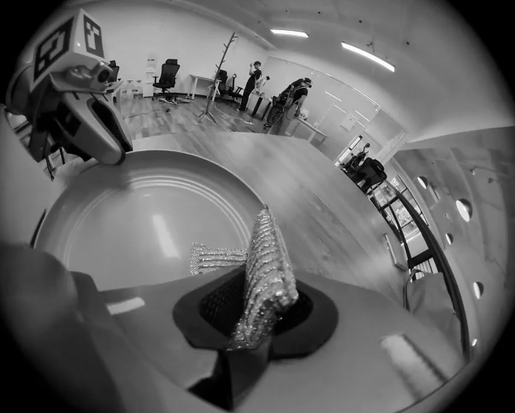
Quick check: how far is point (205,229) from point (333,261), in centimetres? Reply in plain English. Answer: I get 20.5 cm.
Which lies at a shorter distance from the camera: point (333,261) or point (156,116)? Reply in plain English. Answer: That's point (333,261).
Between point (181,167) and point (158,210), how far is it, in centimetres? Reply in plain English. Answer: The distance is about 6.1 cm.
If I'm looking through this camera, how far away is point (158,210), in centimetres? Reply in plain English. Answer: About 11.9 cm.
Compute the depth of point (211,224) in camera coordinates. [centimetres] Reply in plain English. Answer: Approximately 13.2 cm.
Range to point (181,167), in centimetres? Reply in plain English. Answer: The depth is 13.9 cm.
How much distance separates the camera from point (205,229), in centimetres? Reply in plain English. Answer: Point (205,229) sits about 12.8 cm away.
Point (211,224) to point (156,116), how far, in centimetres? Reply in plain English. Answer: Best guess: 298.0 cm.
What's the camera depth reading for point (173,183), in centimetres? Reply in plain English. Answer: Somewhere near 13.6 cm.
